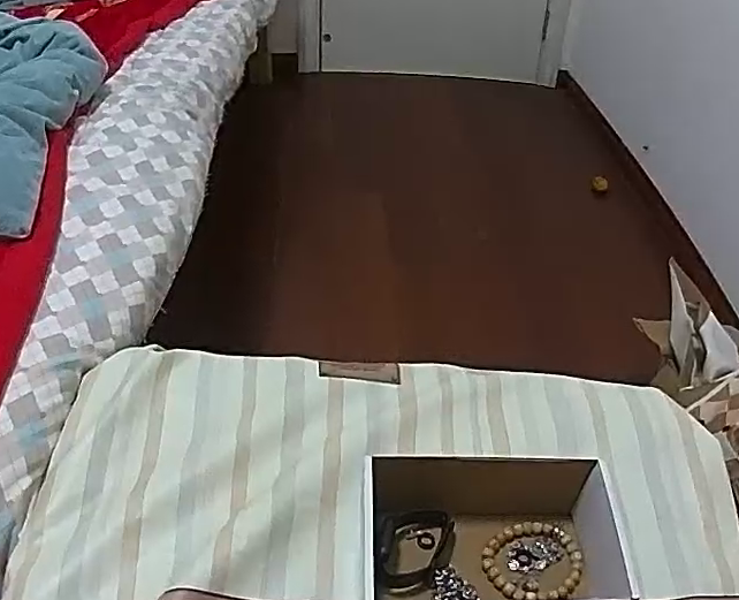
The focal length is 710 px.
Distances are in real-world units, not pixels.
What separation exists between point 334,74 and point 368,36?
7.33 inches

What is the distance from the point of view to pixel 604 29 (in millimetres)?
2068

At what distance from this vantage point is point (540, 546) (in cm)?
50.6

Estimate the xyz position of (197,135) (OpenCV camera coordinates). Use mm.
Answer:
(-261, -263, 1059)

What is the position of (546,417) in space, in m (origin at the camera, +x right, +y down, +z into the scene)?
(0.159, 0.102, 0.614)

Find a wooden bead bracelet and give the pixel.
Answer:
[533,557]

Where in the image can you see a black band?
(413,542)

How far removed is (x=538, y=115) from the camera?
227.9 cm

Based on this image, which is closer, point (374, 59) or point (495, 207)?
point (495, 207)

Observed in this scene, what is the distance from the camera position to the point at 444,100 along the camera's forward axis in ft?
7.590

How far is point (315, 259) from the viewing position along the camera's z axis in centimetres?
154.9

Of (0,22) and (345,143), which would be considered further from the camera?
(345,143)

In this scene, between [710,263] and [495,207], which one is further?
[495,207]

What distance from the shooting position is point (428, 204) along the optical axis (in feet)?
5.792

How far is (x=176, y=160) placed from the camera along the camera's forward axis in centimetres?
95.8

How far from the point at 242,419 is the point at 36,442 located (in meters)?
0.179

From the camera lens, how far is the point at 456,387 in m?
0.635

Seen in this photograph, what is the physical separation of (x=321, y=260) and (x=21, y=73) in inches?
31.79

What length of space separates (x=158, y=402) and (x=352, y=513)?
204mm
